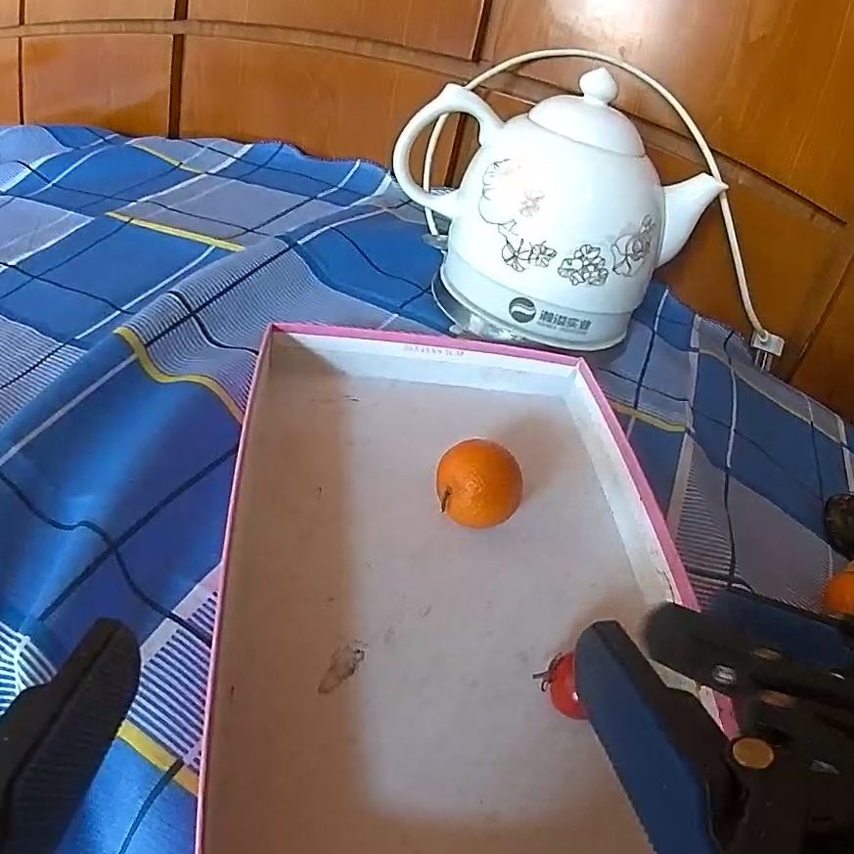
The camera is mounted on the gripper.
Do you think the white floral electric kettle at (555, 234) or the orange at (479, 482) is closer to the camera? The orange
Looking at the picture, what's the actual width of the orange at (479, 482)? 3.9 cm
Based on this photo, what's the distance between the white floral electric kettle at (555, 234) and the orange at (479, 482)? 18.5 cm
